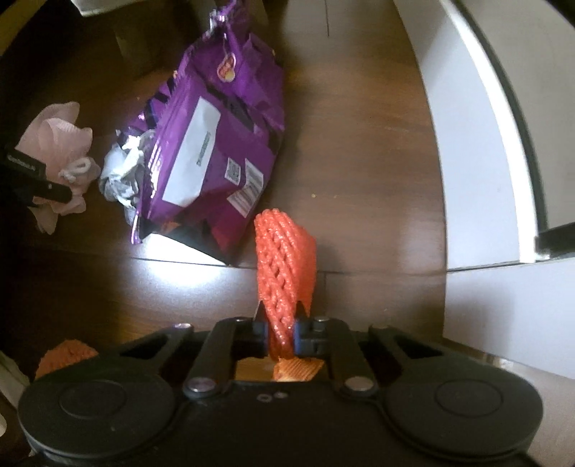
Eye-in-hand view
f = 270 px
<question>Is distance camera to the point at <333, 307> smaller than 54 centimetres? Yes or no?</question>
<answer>yes</answer>
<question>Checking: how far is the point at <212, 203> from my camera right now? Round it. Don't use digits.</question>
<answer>sixteen centimetres</answer>
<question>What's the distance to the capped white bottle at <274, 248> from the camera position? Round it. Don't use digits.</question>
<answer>not found</answer>
